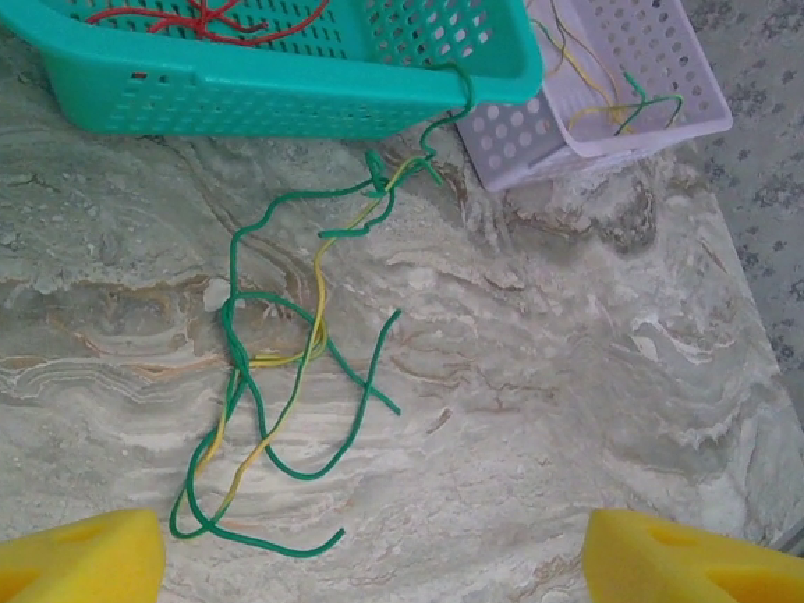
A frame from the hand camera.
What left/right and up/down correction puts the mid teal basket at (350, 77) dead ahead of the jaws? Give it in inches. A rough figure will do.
0 to the left; 3 up
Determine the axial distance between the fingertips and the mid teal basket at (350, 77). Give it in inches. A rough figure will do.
7
